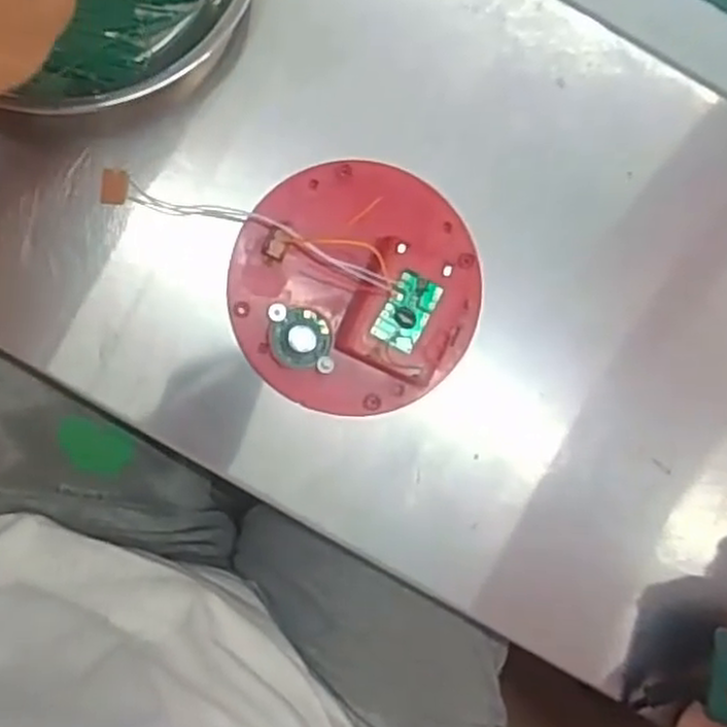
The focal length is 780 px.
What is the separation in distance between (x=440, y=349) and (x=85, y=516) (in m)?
0.262

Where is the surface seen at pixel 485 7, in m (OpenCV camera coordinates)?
(0.060, -0.185, 0.403)

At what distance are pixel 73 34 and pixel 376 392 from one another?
0.761ft

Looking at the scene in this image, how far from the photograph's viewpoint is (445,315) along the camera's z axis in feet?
1.261

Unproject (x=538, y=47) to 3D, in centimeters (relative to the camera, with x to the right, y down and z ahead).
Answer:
(8.7, -16.6, 41.1)

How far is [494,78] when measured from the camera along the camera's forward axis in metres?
0.412

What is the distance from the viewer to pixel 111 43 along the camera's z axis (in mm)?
363

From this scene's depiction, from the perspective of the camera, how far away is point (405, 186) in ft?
1.288

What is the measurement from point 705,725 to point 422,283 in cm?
24.7

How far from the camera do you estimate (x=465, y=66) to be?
410mm

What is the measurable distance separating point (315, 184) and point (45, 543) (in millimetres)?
258

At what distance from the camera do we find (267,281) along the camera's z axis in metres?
0.378

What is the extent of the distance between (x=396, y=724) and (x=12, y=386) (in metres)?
0.314

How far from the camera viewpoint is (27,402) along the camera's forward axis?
46.3 cm

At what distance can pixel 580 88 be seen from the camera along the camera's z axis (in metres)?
0.417

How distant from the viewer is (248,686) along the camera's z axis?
1.371 ft

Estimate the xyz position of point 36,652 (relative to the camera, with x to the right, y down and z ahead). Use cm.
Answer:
(-17.3, 14.9, 40.0)
